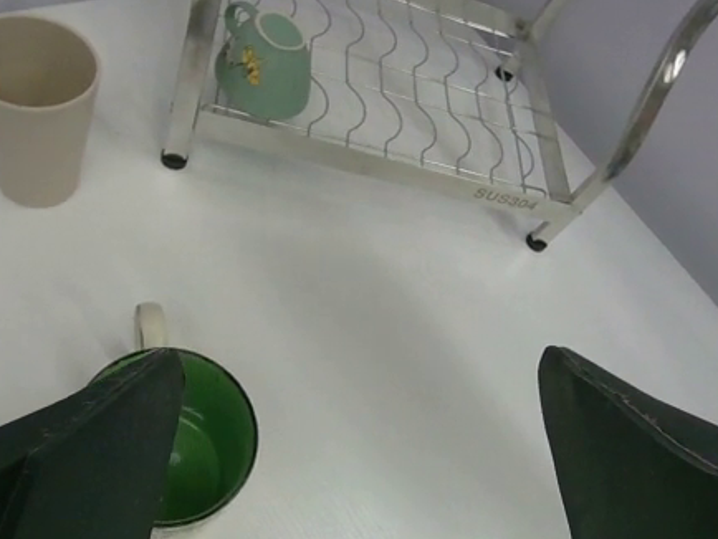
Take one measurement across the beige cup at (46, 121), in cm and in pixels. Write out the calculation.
Actual size ≈ 13.3 cm
Opposite edges: (9, 15), (72, 191)
Size in pixels = √((72 - 9)² + (191 - 15)²) = 187 px
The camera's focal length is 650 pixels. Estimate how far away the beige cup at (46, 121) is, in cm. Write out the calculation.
Depth = focal length · actual size / size in pixels = 650 · 13.3 / 187 = 46.2 cm
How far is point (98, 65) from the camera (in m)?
0.439
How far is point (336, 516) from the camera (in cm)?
47.3
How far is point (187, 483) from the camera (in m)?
0.442
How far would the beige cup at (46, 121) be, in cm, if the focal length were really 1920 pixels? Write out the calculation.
Depth = focal length · actual size / size in pixels = 1920 · 13.3 / 187 = 136.6 cm
